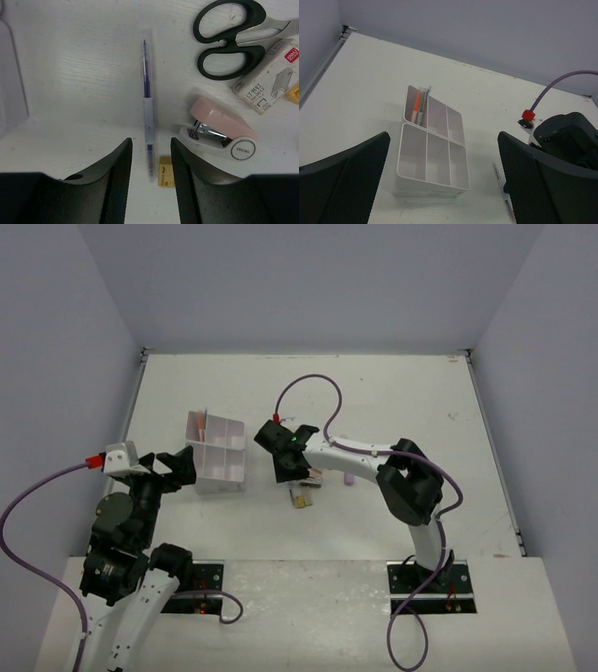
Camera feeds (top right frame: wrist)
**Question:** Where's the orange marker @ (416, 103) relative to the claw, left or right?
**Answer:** Left

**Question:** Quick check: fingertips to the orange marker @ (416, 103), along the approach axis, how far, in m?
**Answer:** About 0.196 m

